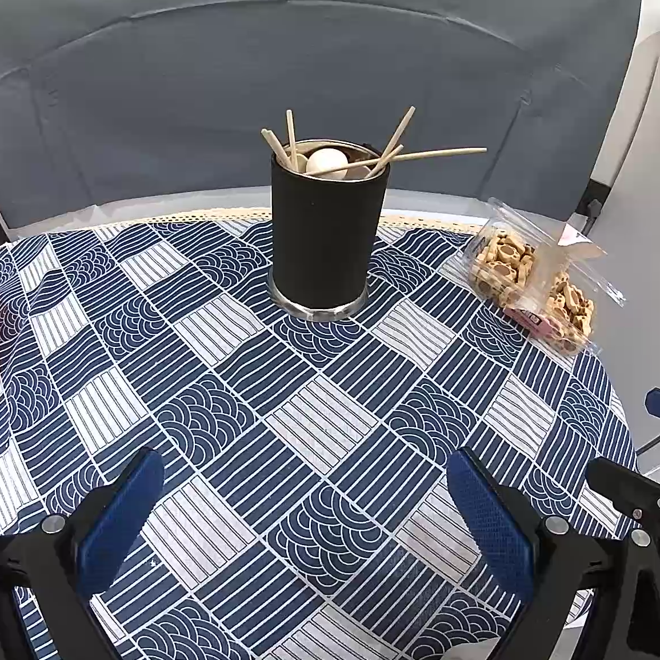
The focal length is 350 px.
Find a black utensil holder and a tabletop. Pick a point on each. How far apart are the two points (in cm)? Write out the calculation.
Black utensil holder: at (326, 237), depth ~ 29.4 cm
Tabletop: at (316, 414), depth ~ 31.1 cm
Difference across the image ~ 15.5 cm
Depth difference = 31.1 - 29.4 = 1.7 cm
Straight-line distance = sqrt(difference across the image**2 + depth difference**2) = sqrt(15.5**2 + 1.7**2) = 15.6 cm
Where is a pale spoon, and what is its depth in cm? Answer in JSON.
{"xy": [326, 162], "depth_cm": 30.4}
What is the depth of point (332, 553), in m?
0.24
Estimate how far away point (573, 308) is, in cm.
37.7
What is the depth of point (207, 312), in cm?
37.3
